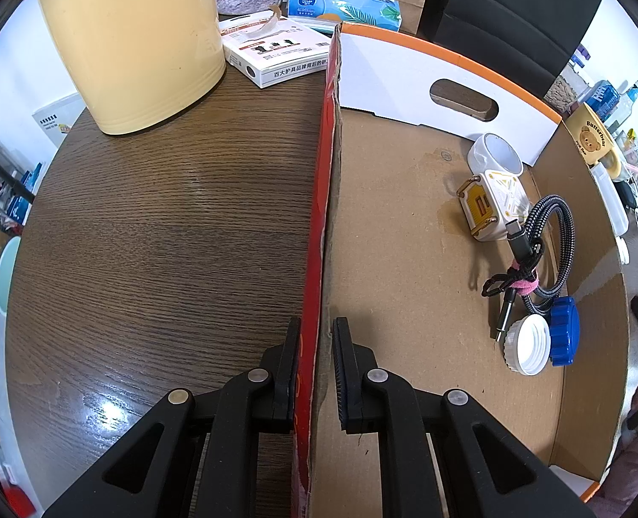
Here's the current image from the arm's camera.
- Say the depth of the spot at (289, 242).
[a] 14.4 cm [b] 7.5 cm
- a
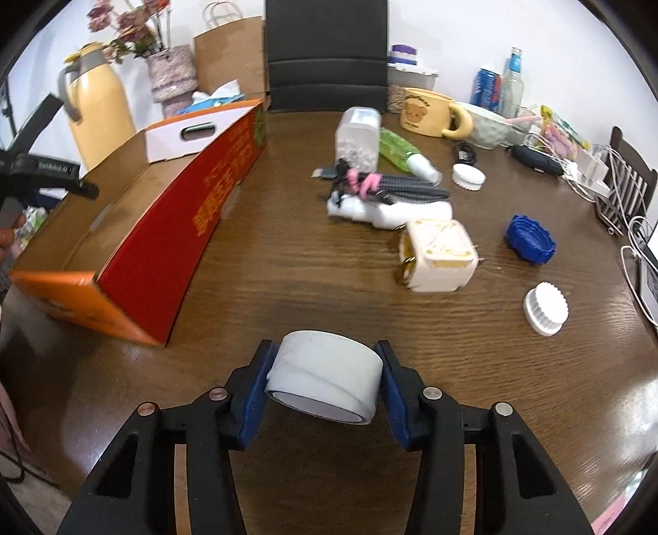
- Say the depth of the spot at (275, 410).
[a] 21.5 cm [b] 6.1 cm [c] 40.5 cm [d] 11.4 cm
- d
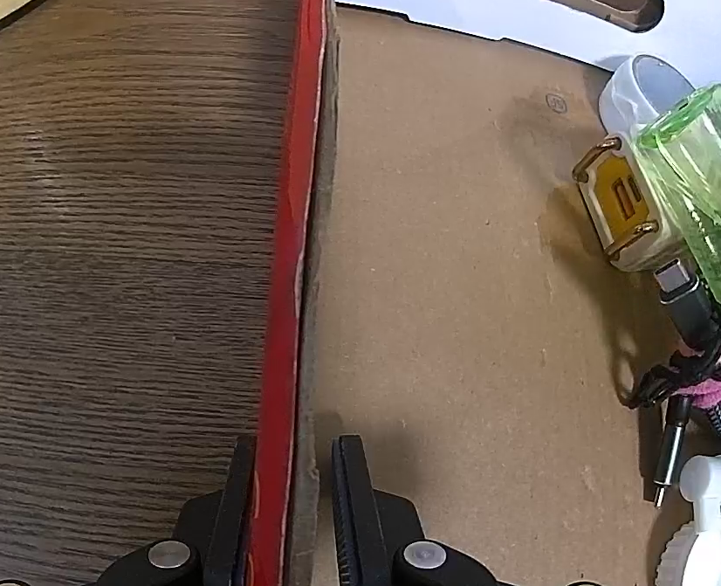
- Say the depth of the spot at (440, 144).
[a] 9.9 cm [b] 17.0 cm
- b
